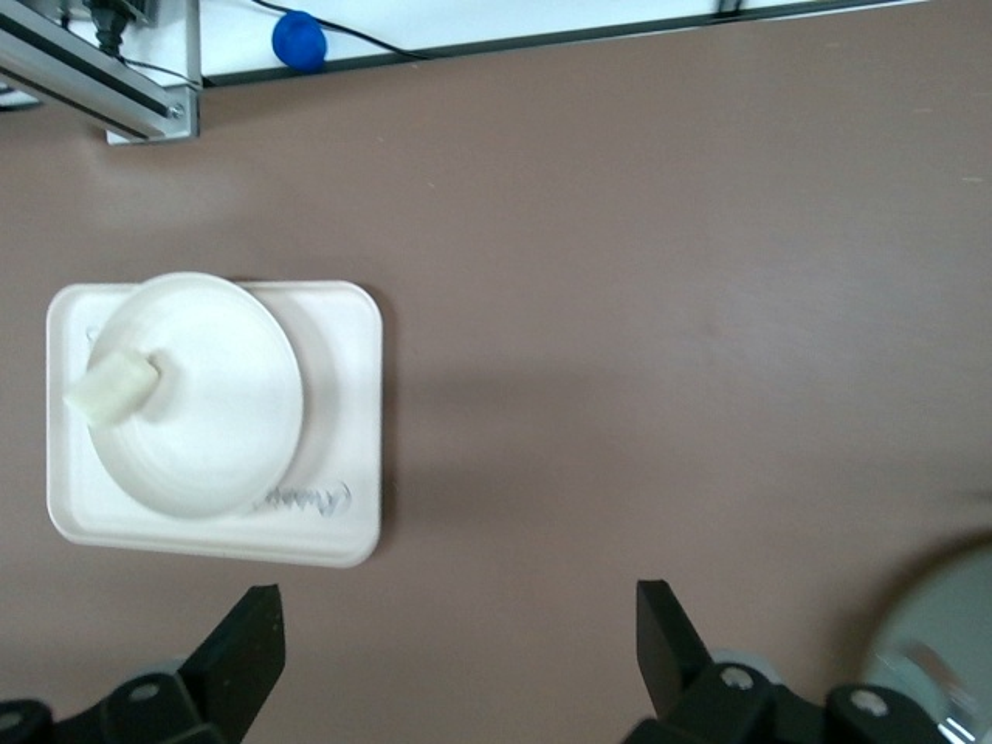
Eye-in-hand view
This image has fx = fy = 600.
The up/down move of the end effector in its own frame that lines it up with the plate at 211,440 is 0.034m down.
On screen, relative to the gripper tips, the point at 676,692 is lower.
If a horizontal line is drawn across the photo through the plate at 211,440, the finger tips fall below it.
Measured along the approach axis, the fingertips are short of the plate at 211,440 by 0.332m.
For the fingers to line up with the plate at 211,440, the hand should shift 0.225m to the left.
